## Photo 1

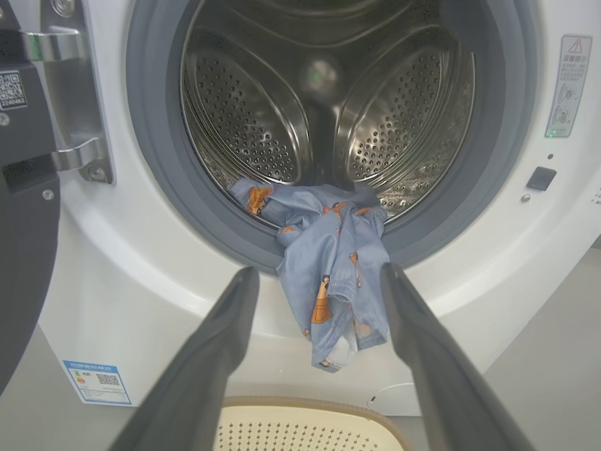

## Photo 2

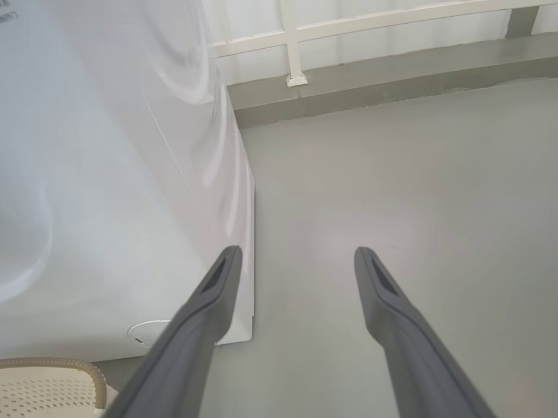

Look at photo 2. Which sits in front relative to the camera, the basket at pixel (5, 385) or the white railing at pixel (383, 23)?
the basket
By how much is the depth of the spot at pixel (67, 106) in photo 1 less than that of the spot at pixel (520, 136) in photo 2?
46.4 centimetres
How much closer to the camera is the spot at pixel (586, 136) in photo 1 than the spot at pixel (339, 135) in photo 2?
60.3 centimetres
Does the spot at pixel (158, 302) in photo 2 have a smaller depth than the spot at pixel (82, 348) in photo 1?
yes
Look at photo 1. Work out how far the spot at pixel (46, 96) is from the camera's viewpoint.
19.5 centimetres
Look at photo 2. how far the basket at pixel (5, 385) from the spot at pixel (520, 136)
111.2 centimetres
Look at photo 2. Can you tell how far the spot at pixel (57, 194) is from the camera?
21.3 centimetres
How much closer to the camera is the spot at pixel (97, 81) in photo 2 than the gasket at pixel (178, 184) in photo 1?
10.4 centimetres
